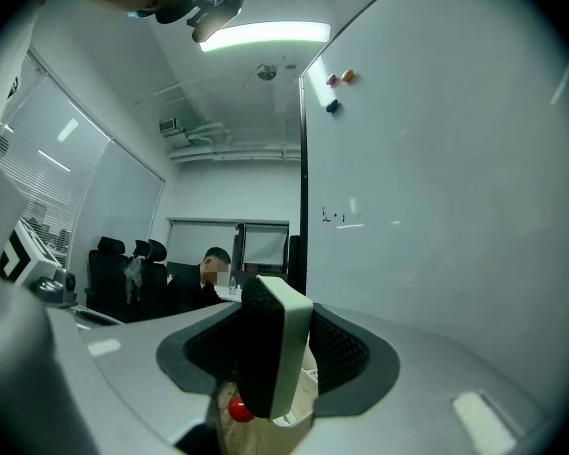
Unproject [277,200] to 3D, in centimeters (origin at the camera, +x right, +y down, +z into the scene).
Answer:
(-10.8, -42.5, 235.3)

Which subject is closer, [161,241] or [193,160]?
[161,241]

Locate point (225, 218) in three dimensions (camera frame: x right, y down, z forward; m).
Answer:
(-0.927, -0.147, 2.283)

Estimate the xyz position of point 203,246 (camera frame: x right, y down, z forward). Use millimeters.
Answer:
(-1322, 304, 2274)

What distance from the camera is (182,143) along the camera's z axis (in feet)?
7.21

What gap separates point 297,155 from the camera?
2.26 m

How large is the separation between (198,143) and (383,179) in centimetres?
298.6

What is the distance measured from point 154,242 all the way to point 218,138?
2.04 metres

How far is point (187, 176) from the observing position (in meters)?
2.48

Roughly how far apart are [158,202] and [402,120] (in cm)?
294.7

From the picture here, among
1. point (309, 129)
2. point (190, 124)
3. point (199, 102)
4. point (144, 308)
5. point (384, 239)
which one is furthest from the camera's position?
point (190, 124)

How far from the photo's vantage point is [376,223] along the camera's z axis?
14.9 centimetres

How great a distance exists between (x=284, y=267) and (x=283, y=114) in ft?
7.99

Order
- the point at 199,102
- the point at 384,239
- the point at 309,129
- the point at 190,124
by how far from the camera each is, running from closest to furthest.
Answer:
the point at 384,239, the point at 309,129, the point at 199,102, the point at 190,124

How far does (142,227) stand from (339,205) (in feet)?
8.88

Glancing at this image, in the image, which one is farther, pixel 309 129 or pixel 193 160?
pixel 193 160

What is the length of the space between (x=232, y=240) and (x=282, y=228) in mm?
821

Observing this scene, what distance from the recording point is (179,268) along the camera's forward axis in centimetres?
200.4

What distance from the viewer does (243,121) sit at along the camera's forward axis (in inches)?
88.61

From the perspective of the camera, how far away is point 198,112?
2.01 metres

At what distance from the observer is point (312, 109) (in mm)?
312

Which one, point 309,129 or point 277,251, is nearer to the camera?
point 309,129

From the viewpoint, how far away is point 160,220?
6.940ft
